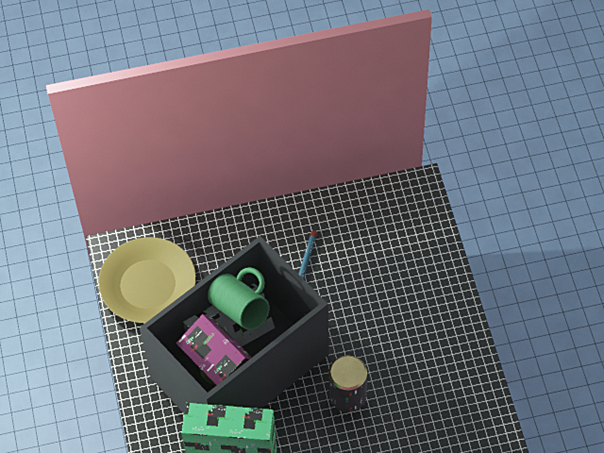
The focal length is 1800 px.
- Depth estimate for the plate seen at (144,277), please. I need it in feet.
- approximately 12.1 ft
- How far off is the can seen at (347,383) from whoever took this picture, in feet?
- approximately 11.3 ft
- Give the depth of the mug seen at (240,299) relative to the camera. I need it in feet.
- approximately 11.1 ft
